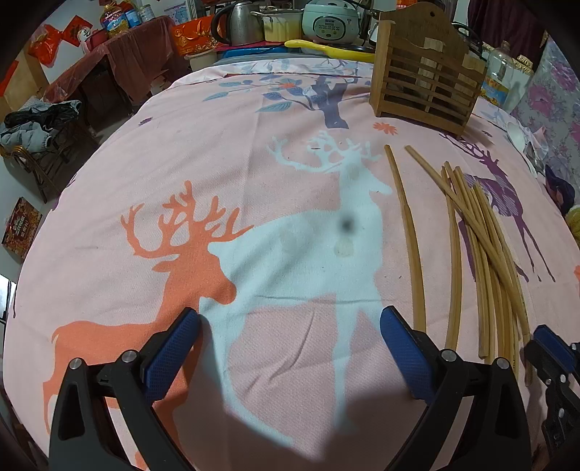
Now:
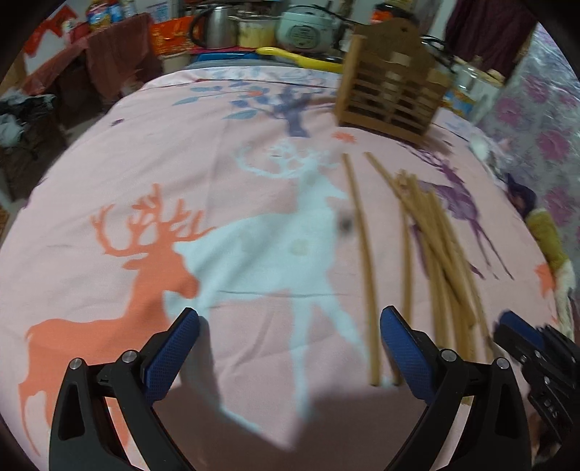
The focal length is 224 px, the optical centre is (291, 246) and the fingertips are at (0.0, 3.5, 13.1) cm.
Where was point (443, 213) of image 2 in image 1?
[489, 208]
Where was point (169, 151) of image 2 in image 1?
[200, 148]
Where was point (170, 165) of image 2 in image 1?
[201, 162]
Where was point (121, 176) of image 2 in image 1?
[150, 175]
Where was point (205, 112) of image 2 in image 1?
[235, 107]
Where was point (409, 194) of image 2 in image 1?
[455, 188]
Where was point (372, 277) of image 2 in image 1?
[420, 280]
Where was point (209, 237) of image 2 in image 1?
[247, 237]
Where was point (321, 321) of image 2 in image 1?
[367, 329]
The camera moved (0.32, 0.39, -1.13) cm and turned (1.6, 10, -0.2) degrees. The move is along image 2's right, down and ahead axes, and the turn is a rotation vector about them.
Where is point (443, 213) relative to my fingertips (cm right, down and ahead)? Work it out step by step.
Same point in image 1: (489, 208)
Lens distortion: too large to triangulate
Depth ≈ 20.1 cm
Right of the camera ≈ 16.7 cm
Down from the camera ≈ -3.6 cm
Offset = (right, down, depth) - fingertips = (16.7, -3.6, 20.1) - (0.0, 3.5, 13.1) = (16.7, -7.1, 7.0) cm
Would closing now pinch that exact spot? no
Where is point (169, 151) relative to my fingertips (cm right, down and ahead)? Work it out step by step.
Same point in image 1: (200, 148)
Lens distortion: too large to triangulate
Depth ≈ 18.2 cm
Right of the camera ≈ -12.0 cm
Down from the camera ≈ -9.3 cm
Offset = (right, down, depth) - fingertips = (-12.0, -9.3, 18.2) - (0.0, 3.5, 13.1) = (-12.0, -12.8, 5.1) cm
Would closing now pinch that exact spot? no
